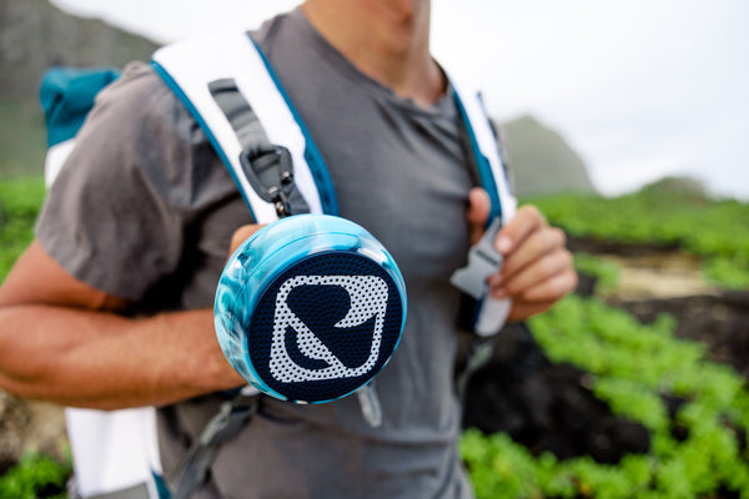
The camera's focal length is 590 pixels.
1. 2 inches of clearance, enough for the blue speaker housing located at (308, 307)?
Nope.
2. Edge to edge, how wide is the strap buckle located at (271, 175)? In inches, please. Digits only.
1.4
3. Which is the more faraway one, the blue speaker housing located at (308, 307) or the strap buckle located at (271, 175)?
strap buckle
